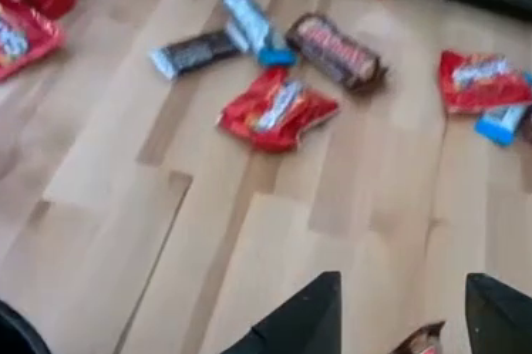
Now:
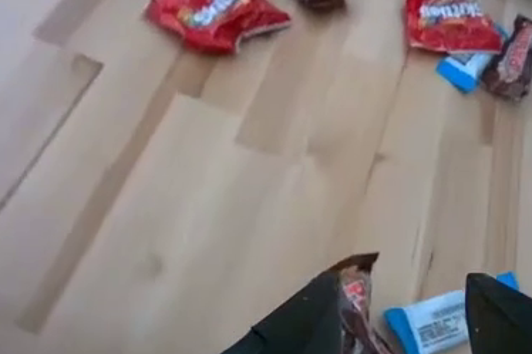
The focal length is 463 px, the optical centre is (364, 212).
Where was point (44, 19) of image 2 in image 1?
[142, 145]
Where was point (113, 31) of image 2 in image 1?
[195, 146]
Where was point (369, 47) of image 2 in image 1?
[411, 118]
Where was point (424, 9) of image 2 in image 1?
[457, 73]
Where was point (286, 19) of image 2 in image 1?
[335, 106]
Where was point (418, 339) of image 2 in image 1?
out of view
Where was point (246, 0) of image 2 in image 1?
[300, 99]
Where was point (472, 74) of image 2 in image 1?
[509, 127]
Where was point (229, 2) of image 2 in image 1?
[286, 103]
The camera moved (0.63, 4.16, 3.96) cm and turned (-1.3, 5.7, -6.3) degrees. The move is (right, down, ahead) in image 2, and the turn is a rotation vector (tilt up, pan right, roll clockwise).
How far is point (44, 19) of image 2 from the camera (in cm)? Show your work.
Match in image 1: (142, 145)
Lens distortion: small
With the camera's turn undone = (142, 145) rotated by (1.3, -5.7, 6.3) degrees = (91, 102)
Shift in y = 102 - 19 = 83 px
Pixels from centre = 102 - 212 = -110 px
Depth = (focal length * move down - pixels from centre * move ahead) / shift = (463 * 4.16 - (-110) * 3.96) / 83 = (1926.08 - (-435.6)) / 83 = 2361.68 / 83 = 28.5 cm
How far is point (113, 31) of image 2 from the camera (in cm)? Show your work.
Match in image 1: (195, 146)
Lens distortion: small
With the camera's turn undone = (195, 146) rotated by (1.3, -5.7, 6.3) degrees = (149, 111)
Shift in y = 111 - 31 = 80 px
Pixels from centre = 111 - 212 = -101 px
Depth = (focal length * move down - pixels from centre * move ahead) / shift = (463 * 4.16 - (-101) * 3.96) / 80 = (1926.08 - (-399.96)) / 80 = 2326.04 / 80 = 29.1 cm
